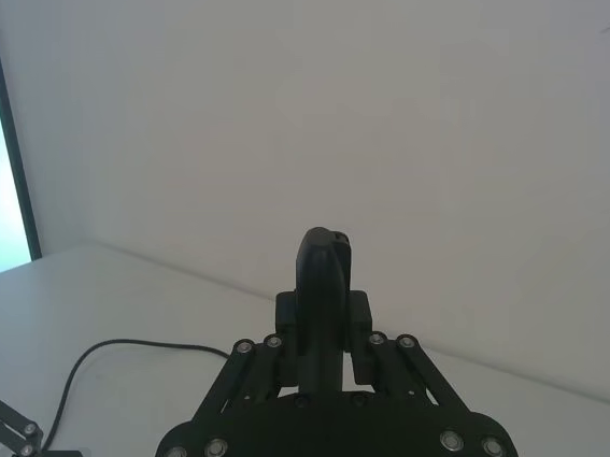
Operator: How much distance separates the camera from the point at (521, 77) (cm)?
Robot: 38.4cm
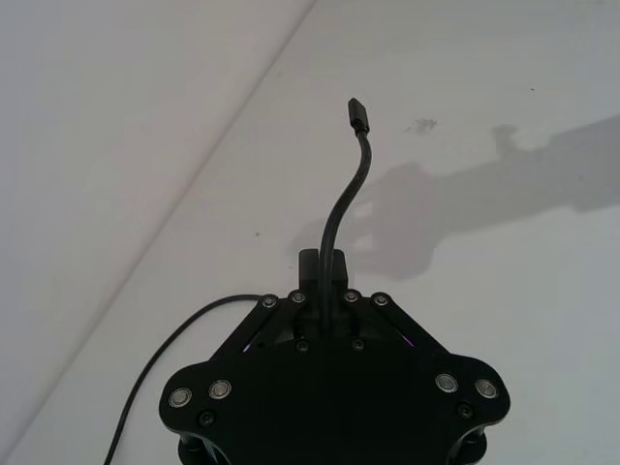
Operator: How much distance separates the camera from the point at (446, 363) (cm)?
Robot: 10.5cm
